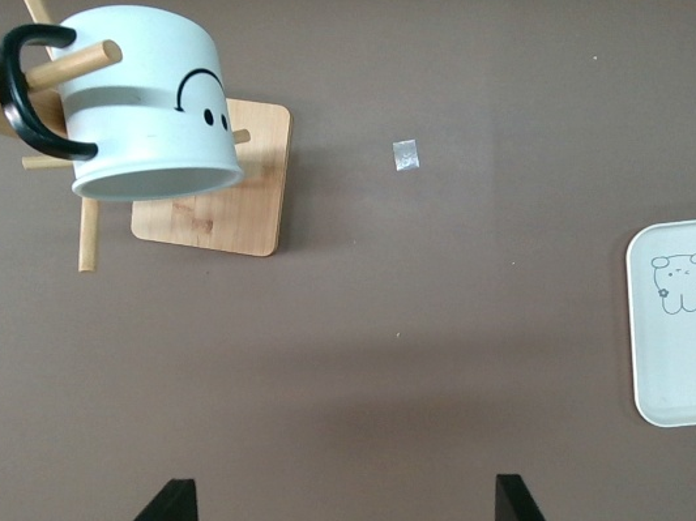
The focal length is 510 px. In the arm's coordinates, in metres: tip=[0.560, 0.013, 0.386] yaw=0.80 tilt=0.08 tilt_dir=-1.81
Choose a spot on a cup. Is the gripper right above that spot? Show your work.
Cup: pixel (150, 110)
Where the gripper would land: (396, 308)
Offset right in the picture ≈ -0.114 m
Offset up in the picture ≈ 0.149 m
Picture right, in the arm's axes = (cos(yaw), sin(yaw)) = (cos(0.80), sin(0.80)) = (0.697, 0.717)
Picture up, in the arm's axes = (-sin(yaw), cos(yaw)) = (-0.717, 0.697)
Move = offset right × picture right + offset up × picture up = -0.114 × (0.697, 0.717) + 0.149 × (-0.717, 0.697) = (-0.186, 0.022) m
Goal = tip + move = (0.560, 0.013) + (-0.186, 0.022) = (0.374, 0.035) m
Length of the move = √((-0.186)² + 0.022²) = 0.187 m
Lined up (within 0.02 m)? 0.187 ≥ 0.02, so no
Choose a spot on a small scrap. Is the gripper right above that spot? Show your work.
Small scrap: pixel (406, 157)
Where the gripper would land: (396, 308)
Offset right in the picture ≈ 0.014 m
Offset up in the picture ≈ 0.162 m
Picture right, in the arm's axes = (cos(yaw), sin(yaw)) = (cos(0.80), sin(0.80)) = (0.697, 0.717)
Picture up, in the arm's axes = (-sin(yaw), cos(yaw)) = (-0.717, 0.697)
Move = offset right × picture right + offset up × picture up = 0.014 × (0.697, 0.717) + 0.162 × (-0.717, 0.697) = (-0.106, 0.123) m
Goal = tip + move = (0.560, 0.013) + (-0.106, 0.123) = (0.454, 0.136) m
Length of the move = √((-0.106)² + 0.123²) = 0.162 m
Lined up (within 0.02 m)? 0.162 ≥ 0.02, so no
